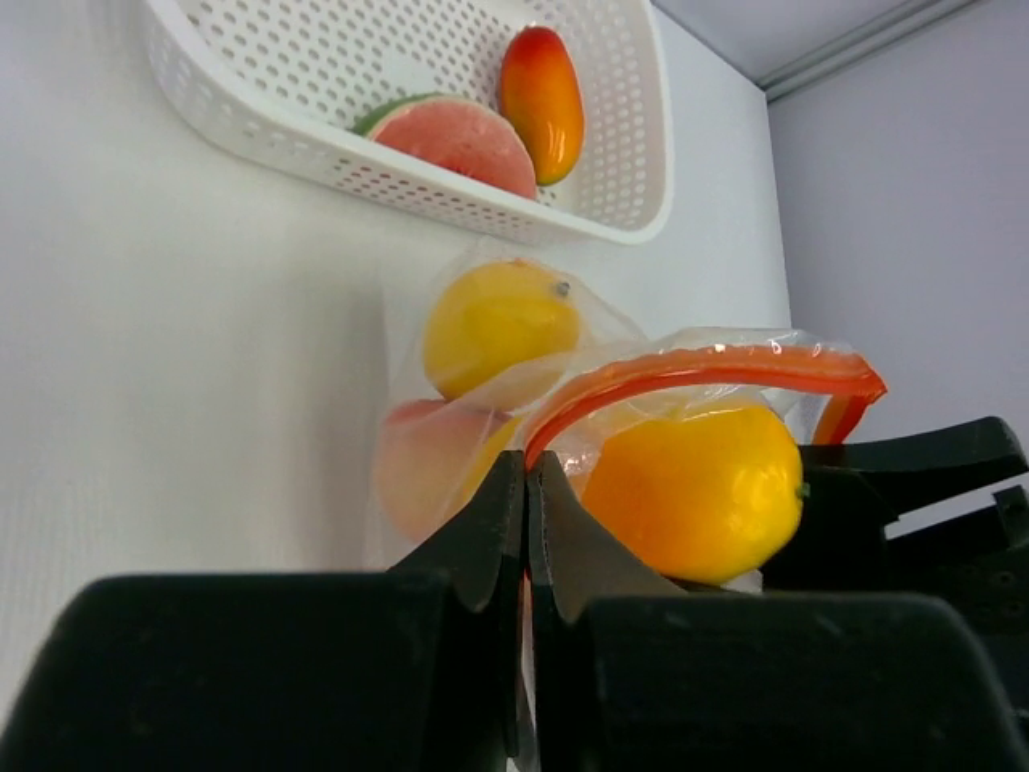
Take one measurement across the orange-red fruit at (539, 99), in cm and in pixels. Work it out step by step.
Actual span ≈ 10.6 cm
Edge pixels: (525, 29), (556, 181)
Span in pixels = √((556 - 525)² + (181 - 29)²) = 155 px
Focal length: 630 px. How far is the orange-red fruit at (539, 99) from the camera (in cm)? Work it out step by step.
Depth = focal length × actual span / span in pixels = 630 × 10.6 / 155 = 43.1 cm
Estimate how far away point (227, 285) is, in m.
0.322
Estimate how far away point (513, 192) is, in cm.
43.0
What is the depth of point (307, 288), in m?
0.351
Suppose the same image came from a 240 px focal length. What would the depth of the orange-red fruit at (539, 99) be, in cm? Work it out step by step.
Depth = focal length × actual span / span in pixels = 240 × 10.6 / 155 = 16.4 cm
